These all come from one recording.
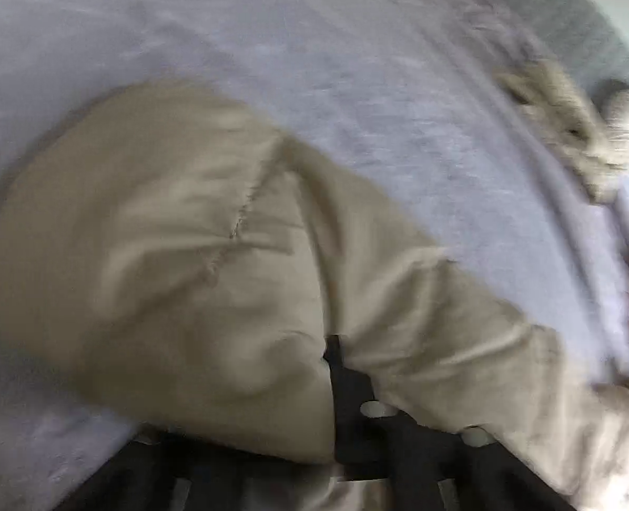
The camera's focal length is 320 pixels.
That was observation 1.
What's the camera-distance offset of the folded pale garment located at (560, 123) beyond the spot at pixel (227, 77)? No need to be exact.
29 centimetres

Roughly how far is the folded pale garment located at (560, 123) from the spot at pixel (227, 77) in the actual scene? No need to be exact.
60 centimetres

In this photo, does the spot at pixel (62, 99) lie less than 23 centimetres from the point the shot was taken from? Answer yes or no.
Yes

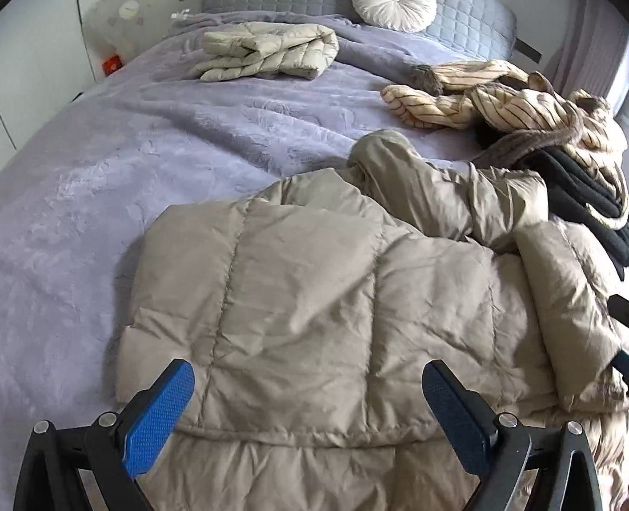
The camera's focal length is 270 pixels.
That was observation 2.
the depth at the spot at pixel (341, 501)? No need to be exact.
11 centimetres

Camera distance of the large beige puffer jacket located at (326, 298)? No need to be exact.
17 centimetres

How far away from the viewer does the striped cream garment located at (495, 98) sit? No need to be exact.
33 centimetres

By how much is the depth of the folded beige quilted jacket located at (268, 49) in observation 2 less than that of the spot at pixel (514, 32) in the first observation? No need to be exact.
23 centimetres

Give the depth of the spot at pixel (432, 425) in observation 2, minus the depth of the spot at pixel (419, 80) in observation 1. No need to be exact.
-12 centimetres

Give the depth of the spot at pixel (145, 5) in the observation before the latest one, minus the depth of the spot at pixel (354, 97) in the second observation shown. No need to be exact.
-34 centimetres

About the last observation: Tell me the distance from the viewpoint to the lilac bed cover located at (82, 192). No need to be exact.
29 centimetres

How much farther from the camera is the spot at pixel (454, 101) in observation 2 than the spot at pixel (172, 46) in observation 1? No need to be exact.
31 centimetres

